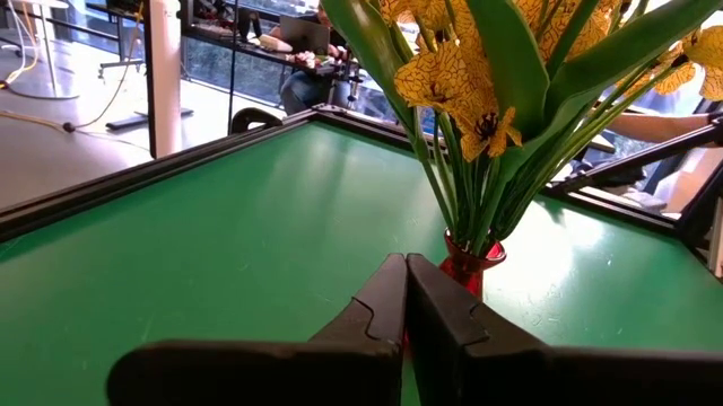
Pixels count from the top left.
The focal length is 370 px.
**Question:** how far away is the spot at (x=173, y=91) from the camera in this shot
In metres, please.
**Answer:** 2.045 metres

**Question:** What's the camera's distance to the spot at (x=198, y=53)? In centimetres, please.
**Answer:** 338.1 centimetres

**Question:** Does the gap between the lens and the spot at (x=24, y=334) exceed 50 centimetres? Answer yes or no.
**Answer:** no

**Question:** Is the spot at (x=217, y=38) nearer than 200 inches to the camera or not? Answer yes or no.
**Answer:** yes

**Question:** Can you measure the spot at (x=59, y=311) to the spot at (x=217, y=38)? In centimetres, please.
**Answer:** 215.3 centimetres

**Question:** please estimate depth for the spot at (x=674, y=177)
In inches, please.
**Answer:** 114.8 inches

